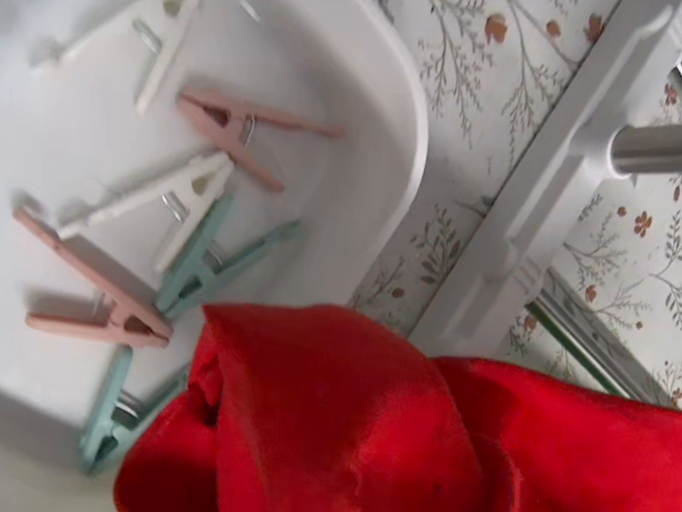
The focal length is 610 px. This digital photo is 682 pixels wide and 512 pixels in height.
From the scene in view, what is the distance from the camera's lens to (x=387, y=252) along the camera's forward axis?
0.338 meters

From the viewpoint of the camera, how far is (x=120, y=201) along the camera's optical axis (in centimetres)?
26.9

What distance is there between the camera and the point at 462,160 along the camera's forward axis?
0.352 metres

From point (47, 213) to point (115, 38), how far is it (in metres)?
0.073

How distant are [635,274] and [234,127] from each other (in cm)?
29.5

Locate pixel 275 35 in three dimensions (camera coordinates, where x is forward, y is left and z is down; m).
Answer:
(0.292, 0.029, -0.091)

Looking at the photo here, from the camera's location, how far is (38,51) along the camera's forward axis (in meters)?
0.256

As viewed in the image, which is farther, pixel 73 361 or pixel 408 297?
pixel 408 297

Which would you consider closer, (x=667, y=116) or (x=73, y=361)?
(x=73, y=361)

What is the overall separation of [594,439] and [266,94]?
20.3cm

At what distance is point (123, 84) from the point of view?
0.888ft

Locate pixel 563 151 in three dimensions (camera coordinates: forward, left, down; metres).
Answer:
(0.343, -0.123, -0.051)

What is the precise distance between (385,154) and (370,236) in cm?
4.0

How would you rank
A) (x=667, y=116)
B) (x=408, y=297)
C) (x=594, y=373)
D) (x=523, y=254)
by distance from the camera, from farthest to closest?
1. (x=667, y=116)
2. (x=594, y=373)
3. (x=408, y=297)
4. (x=523, y=254)

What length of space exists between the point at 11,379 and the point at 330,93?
187 mm

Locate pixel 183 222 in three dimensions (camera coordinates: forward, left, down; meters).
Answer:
(0.278, 0.070, -0.012)

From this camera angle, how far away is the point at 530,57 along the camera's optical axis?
0.364 m

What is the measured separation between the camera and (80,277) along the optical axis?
0.270 meters

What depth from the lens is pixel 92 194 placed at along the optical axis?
269 mm

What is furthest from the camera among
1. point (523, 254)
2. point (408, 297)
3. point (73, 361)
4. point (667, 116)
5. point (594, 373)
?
point (667, 116)

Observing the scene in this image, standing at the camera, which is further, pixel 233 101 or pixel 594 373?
pixel 594 373

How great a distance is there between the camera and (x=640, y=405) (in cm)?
24.1

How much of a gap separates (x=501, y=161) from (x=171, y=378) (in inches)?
8.53
